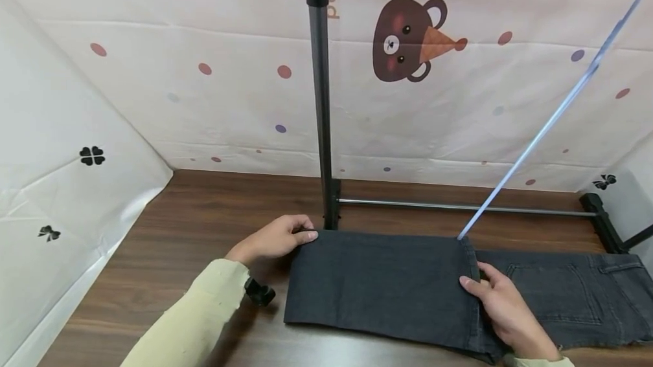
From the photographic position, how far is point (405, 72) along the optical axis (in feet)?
1.431

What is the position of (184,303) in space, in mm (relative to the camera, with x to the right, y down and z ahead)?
(-180, 170, 398)

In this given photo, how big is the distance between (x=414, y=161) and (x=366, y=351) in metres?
0.403

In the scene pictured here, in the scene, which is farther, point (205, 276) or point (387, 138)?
point (387, 138)

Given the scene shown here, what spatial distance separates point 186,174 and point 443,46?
2.053 ft

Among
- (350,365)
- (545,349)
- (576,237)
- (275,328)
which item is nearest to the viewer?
(545,349)

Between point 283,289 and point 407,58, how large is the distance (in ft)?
1.524

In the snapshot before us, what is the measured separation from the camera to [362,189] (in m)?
0.672

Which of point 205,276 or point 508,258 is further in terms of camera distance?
point 508,258

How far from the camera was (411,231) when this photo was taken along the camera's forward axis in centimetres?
58.2

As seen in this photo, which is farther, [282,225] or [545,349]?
[282,225]

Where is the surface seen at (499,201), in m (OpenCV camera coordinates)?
(0.427, 0.049, 0.699)

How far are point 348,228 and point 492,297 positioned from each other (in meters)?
0.293

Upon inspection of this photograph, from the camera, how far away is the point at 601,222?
0.557m

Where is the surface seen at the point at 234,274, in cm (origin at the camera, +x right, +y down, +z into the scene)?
(-12.6, 14.0, 42.5)

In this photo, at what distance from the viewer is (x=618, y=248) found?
51.4 centimetres

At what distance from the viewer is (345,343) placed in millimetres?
447

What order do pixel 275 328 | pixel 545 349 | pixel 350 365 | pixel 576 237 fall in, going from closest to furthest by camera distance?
1. pixel 545 349
2. pixel 350 365
3. pixel 275 328
4. pixel 576 237

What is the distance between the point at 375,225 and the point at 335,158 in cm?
18.0

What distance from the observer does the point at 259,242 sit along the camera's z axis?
0.467 meters

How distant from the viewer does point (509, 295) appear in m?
0.394

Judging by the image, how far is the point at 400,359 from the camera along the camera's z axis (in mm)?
433

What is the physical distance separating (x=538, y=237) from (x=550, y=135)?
23.1 centimetres
